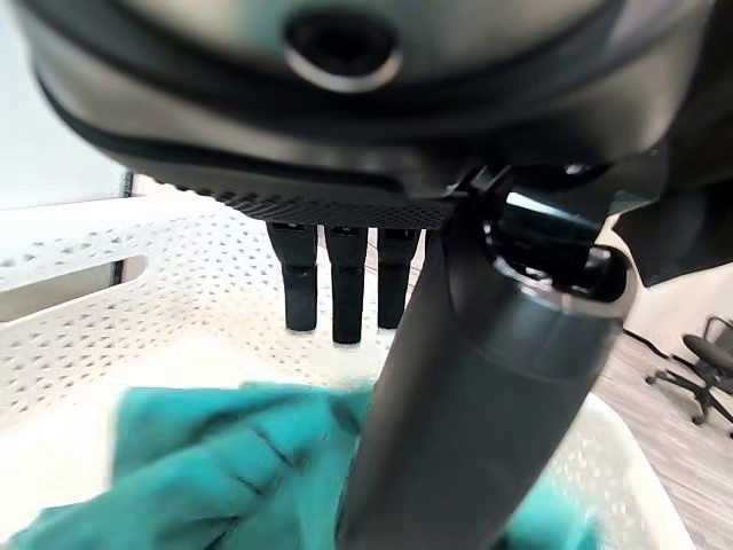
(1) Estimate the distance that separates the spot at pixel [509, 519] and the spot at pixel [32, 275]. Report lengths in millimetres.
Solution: 244 mm.
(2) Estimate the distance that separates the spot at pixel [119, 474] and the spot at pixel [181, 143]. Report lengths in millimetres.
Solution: 114 mm.
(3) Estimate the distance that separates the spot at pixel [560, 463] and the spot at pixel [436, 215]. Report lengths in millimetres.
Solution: 268 mm.
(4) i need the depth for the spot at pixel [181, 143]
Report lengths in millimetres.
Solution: 71 mm.
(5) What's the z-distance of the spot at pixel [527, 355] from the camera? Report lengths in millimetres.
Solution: 83 mm.
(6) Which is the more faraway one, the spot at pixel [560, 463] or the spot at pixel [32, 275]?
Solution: The spot at pixel [560, 463].
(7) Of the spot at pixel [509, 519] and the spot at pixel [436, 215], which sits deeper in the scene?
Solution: The spot at pixel [509, 519].
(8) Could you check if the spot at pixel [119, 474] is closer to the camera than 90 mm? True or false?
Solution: False.
